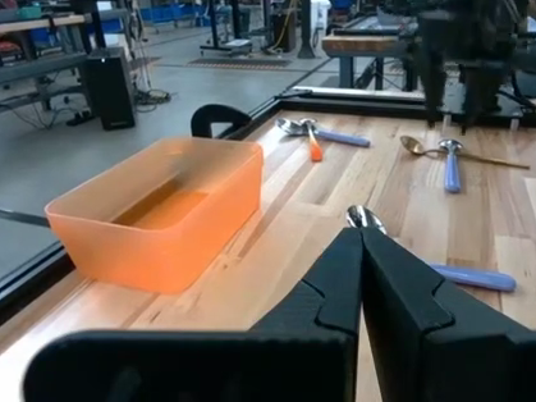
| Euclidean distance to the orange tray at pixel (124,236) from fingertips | 25.9 centimeters |
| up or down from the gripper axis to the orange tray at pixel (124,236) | down |
